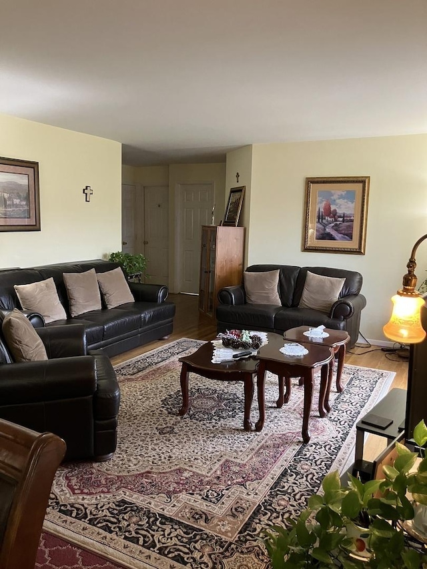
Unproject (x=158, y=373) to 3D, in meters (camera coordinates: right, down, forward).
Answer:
(-0.52, 0.84, 4.29)

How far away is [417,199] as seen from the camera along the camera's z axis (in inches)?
209

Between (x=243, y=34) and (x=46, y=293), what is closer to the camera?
(x=243, y=34)

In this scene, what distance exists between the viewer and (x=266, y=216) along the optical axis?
6293 mm

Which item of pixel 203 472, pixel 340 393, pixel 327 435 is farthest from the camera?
pixel 340 393

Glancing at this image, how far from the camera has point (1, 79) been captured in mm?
3500

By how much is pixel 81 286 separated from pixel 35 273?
48 centimetres

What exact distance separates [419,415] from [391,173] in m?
4.66

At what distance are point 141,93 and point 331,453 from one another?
10.2ft

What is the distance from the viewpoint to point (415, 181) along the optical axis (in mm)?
5309

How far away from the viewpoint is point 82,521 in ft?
7.23

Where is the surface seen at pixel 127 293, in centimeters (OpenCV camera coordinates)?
(-102, 11, 543)

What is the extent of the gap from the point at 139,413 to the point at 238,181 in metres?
4.18

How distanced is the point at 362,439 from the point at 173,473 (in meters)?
1.16

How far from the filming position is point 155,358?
4.75 m

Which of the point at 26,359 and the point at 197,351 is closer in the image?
the point at 26,359

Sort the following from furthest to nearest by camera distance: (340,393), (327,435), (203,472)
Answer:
(340,393) > (327,435) > (203,472)

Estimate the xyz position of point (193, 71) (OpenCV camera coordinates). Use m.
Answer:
(-0.14, -1.48, 3.19)

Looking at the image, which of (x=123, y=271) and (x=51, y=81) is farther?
(x=123, y=271)

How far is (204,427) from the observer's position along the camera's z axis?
3234 mm

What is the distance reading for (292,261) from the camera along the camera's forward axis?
619 cm

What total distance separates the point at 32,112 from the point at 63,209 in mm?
1287

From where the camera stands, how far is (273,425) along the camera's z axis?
10.8 ft
